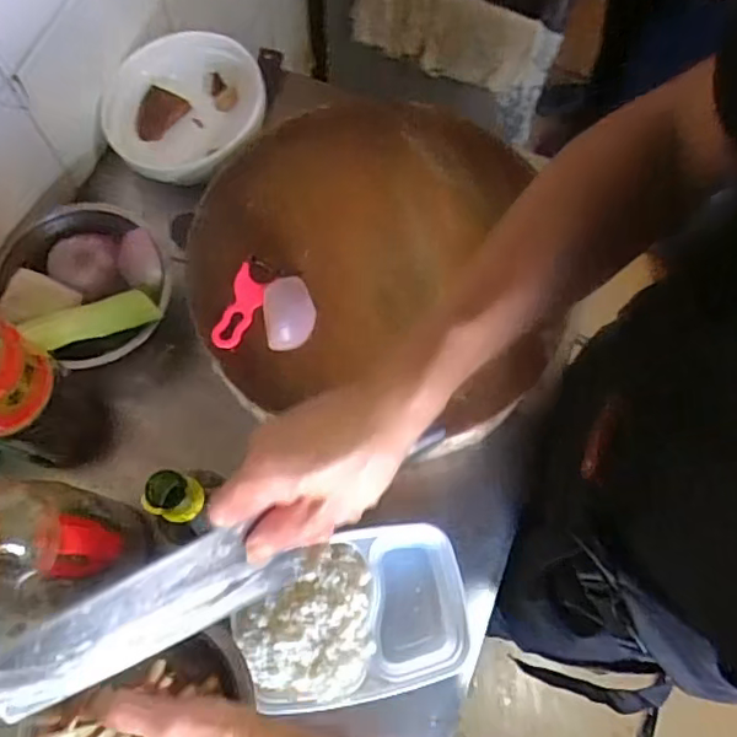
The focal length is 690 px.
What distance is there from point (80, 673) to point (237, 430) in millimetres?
388

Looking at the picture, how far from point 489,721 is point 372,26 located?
1328 millimetres

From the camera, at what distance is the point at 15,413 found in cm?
55.6

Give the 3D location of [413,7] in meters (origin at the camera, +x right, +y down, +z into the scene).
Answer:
(0.076, -0.610, 1.168)

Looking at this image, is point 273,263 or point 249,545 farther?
point 273,263

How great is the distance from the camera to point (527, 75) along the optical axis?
120.4 centimetres

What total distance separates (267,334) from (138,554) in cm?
23.3

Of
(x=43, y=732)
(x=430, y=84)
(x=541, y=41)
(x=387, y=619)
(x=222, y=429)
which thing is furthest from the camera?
(x=430, y=84)

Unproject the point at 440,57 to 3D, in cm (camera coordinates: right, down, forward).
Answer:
(12.9, -55.8, 123.6)

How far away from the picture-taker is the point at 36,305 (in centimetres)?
68.0

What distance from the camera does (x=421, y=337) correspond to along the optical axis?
0.699m

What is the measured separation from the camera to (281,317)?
0.659m

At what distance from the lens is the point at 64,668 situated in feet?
1.314

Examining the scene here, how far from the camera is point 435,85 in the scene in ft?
4.206

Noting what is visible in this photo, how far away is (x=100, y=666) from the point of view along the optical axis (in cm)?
41.5

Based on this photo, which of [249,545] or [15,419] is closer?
[249,545]

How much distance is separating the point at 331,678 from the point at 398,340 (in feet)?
1.055

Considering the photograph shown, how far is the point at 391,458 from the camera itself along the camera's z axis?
1.266 feet

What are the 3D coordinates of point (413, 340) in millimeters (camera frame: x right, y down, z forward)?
(45, -28, 698)

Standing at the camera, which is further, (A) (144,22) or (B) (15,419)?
(A) (144,22)

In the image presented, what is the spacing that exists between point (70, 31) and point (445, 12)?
2.151 ft

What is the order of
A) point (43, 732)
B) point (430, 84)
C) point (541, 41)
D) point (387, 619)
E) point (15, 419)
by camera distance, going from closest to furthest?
point (43, 732)
point (15, 419)
point (387, 619)
point (541, 41)
point (430, 84)

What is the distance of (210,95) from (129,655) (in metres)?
0.679
